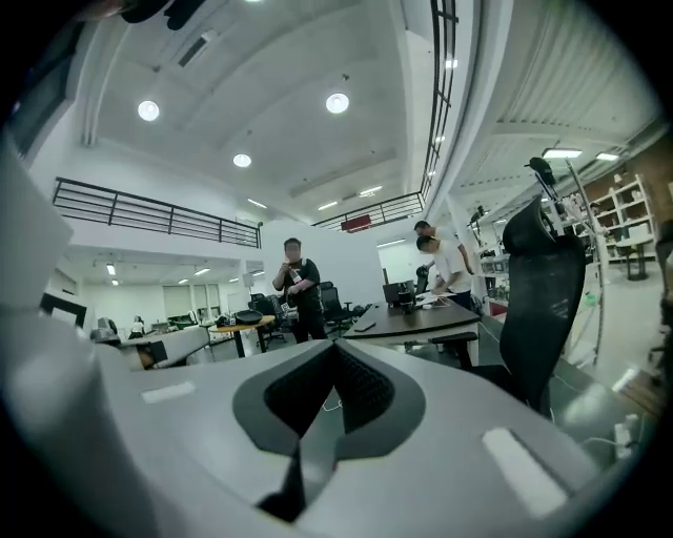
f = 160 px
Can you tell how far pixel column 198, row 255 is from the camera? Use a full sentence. The camera sees pixel column 198, row 255 at a depth of 3.23 meters.
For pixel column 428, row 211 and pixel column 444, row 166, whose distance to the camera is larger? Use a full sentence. Of pixel column 428, row 211 and pixel column 444, row 166, the camera is farther from pixel column 428, row 211.
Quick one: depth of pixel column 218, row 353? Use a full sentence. Seen from the camera, pixel column 218, row 353 lies at a depth of 2.59 meters.
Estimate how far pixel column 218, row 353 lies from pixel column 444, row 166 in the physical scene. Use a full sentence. Between pixel column 444, row 166 and pixel column 218, row 353, the distance is 5.47 meters.
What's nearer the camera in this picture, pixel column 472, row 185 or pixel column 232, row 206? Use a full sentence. Between pixel column 472, row 185 and pixel column 232, row 206, the one closer to the camera is pixel column 472, row 185.
